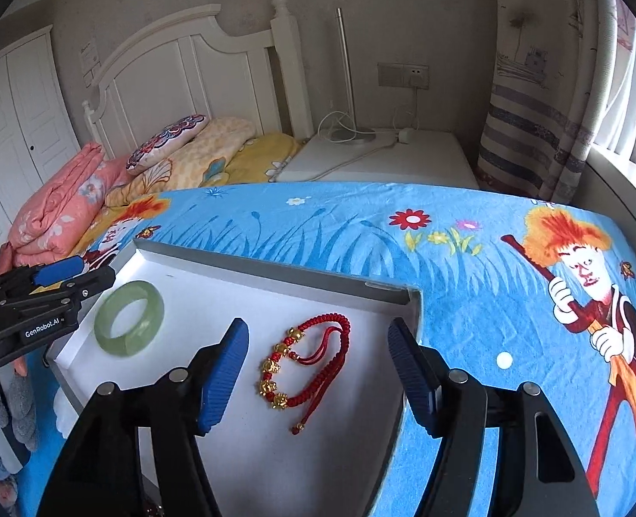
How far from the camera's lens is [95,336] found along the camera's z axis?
168 mm

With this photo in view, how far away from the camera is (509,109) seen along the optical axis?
43.9 cm

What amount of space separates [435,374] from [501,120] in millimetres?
684

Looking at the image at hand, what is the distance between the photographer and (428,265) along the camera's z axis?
202 mm

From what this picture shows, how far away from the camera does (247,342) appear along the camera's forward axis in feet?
0.356

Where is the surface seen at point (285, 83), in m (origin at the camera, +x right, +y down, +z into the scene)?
(-0.117, -0.622, 0.794)

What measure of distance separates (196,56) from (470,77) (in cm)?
103.9

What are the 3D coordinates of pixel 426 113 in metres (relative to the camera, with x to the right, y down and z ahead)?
(0.383, -0.509, 0.780)

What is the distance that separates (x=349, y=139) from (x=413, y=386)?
2.736 ft

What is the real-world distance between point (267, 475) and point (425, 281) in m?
0.172

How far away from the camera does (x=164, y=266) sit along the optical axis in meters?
0.242

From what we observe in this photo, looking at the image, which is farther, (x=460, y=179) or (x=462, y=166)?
(x=462, y=166)

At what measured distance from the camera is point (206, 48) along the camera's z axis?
28.88 inches

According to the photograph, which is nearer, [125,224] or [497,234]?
[497,234]

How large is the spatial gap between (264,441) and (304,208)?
0.740 ft

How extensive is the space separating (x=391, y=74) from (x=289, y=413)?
961mm

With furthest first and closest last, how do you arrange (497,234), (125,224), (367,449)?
1. (125,224)
2. (497,234)
3. (367,449)

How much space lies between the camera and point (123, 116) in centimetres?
103.7

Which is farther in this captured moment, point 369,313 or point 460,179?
point 460,179

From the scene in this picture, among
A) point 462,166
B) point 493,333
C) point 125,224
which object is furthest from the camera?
point 462,166

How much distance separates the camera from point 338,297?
0.582 feet

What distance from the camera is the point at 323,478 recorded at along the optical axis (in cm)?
10.5

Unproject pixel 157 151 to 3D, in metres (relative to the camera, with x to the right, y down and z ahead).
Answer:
(-0.545, -0.364, 0.731)
